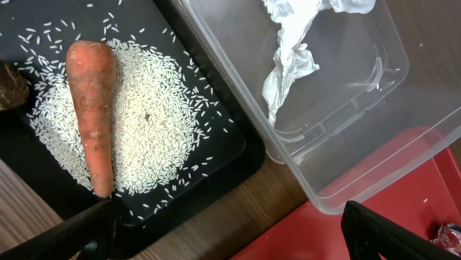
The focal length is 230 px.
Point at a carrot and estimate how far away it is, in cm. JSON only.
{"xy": [90, 58], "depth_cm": 18.4}
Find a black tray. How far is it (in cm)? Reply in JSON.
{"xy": [24, 154], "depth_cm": 21.6}
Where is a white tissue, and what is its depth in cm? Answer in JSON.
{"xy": [293, 13], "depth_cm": 20.3}
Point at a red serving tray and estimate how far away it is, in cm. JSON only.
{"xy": [418, 202], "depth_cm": 30.9}
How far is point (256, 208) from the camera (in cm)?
27.8
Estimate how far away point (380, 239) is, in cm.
7.2
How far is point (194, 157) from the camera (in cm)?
25.1
